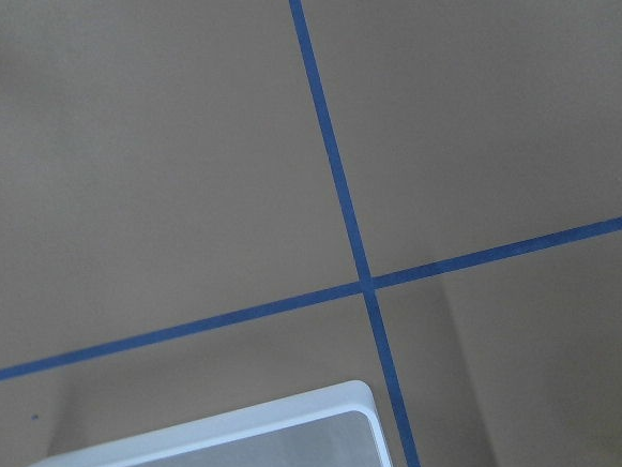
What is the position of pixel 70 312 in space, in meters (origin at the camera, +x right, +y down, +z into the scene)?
(-0.214, 0.070, 0.441)

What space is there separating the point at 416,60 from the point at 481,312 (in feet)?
0.690

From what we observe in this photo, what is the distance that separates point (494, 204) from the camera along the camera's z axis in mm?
397

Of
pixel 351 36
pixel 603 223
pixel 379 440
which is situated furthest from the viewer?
pixel 351 36

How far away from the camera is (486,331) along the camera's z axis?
15.46 inches

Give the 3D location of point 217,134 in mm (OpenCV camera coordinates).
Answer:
(-81, -86, 431)

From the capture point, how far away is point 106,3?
451 millimetres

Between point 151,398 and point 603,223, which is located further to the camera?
point 151,398

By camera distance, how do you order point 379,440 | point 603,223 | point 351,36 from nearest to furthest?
point 379,440 < point 603,223 < point 351,36

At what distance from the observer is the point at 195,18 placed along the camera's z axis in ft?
1.438

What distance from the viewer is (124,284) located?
17.14 inches

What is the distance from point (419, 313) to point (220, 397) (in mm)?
181

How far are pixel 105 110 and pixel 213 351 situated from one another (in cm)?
23.5

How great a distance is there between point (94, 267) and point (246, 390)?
17.3 centimetres

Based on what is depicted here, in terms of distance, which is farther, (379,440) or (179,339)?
(179,339)

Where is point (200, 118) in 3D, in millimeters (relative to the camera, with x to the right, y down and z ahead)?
(-96, -100, 433)

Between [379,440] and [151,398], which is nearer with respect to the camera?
[379,440]

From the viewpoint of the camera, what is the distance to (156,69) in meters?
0.441

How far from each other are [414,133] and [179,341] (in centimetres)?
26.4

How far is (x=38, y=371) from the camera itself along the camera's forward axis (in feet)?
1.450

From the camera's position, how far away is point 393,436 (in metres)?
0.398

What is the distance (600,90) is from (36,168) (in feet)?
1.584

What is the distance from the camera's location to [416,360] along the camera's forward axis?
39.9 centimetres
